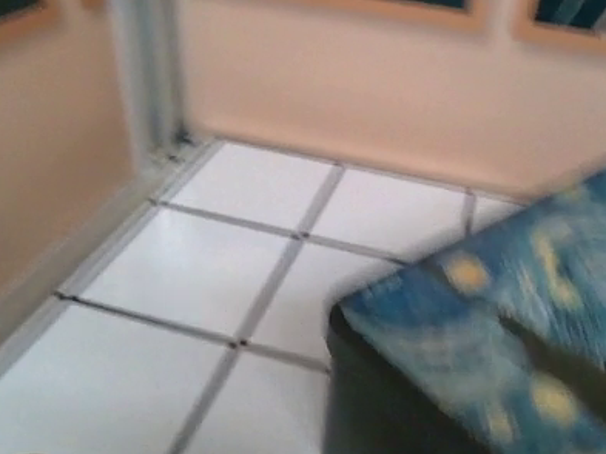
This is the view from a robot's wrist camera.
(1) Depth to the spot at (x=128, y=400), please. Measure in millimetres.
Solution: ~282 millimeters
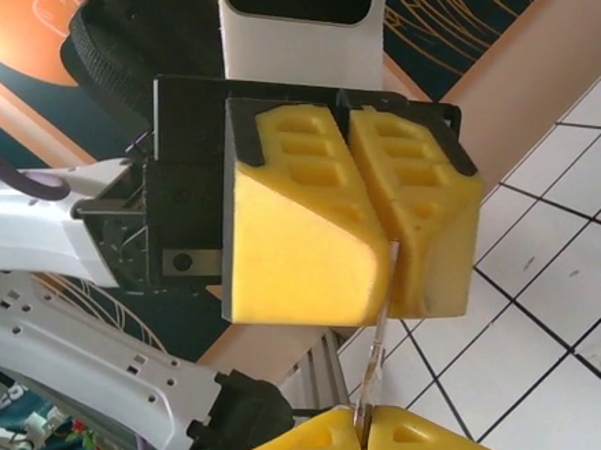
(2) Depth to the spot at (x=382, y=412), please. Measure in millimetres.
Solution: ~86 millimeters
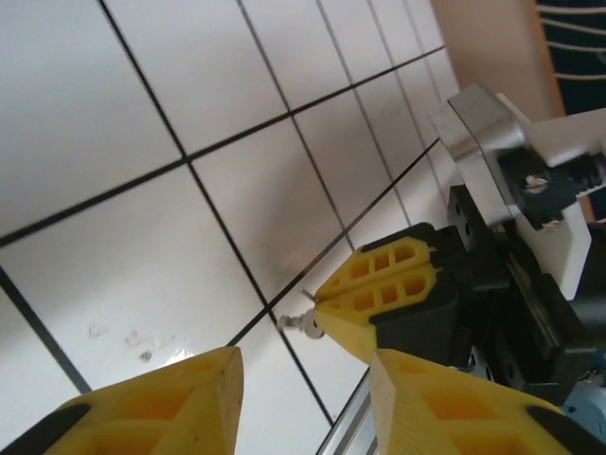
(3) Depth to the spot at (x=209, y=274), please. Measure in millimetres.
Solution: ~206 millimeters
